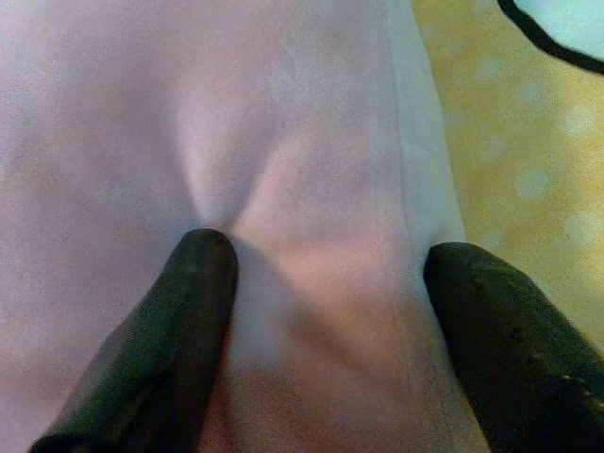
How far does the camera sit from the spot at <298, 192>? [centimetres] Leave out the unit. 9.4
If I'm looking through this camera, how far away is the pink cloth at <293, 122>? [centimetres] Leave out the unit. 9.5
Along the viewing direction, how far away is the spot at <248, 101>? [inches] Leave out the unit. 3.8
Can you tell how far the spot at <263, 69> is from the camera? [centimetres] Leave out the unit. 9.6
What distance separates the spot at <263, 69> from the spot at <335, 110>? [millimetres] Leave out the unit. 21
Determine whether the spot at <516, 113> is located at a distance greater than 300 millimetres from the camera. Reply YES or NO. NO
